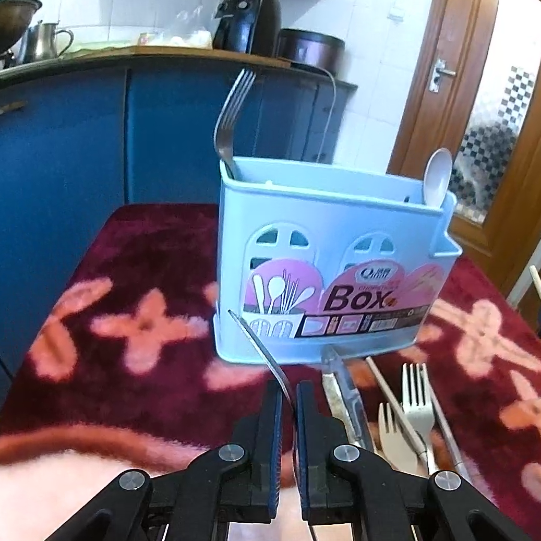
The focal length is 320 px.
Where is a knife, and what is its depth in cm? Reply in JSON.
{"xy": [344, 387], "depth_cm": 22.5}
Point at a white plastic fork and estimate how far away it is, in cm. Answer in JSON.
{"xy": [417, 397], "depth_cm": 22.5}
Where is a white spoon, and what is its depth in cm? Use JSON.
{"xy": [436, 176], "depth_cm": 23.7}
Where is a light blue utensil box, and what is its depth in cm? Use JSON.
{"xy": [331, 267], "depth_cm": 20.1}
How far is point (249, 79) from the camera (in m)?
0.166
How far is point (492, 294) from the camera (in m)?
0.407
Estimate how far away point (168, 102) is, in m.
0.532
